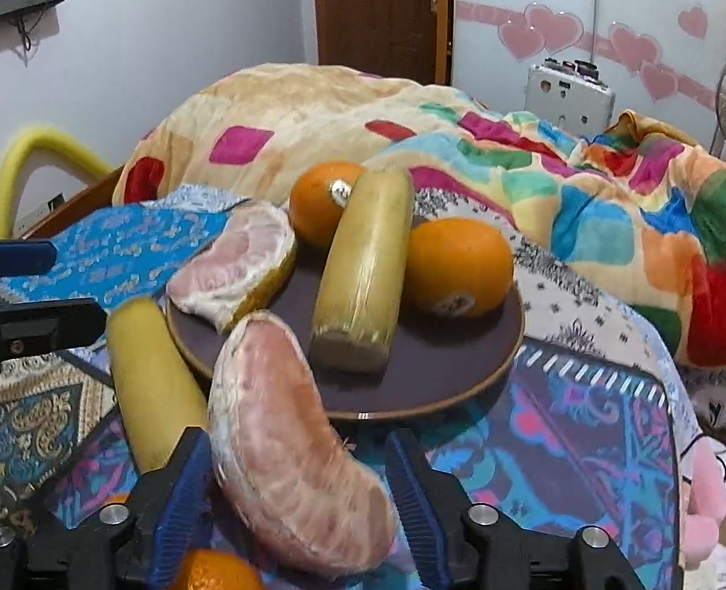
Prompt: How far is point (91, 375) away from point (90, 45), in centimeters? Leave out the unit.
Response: 142.6

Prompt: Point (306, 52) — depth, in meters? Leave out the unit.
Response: 2.393

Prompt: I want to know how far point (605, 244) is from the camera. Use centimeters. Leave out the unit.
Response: 41.6

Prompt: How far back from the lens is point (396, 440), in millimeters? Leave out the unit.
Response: 107

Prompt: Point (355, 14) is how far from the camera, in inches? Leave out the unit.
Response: 83.5

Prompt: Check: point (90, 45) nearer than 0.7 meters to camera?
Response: No

